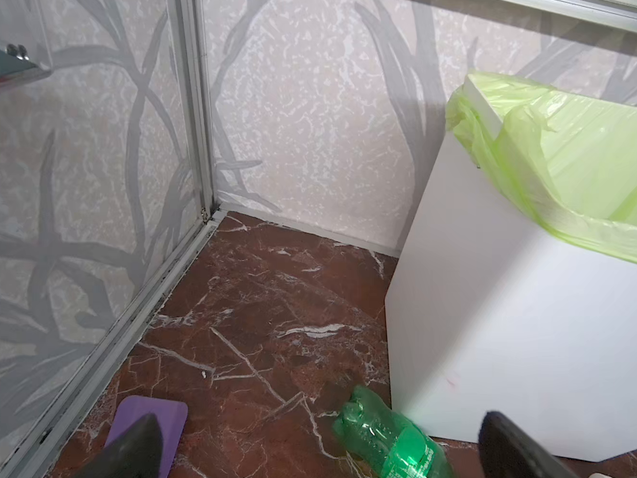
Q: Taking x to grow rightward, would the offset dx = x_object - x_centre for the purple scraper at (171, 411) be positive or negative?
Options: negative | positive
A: negative
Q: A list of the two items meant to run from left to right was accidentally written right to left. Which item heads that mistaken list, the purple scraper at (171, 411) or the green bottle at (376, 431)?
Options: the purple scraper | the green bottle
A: the green bottle
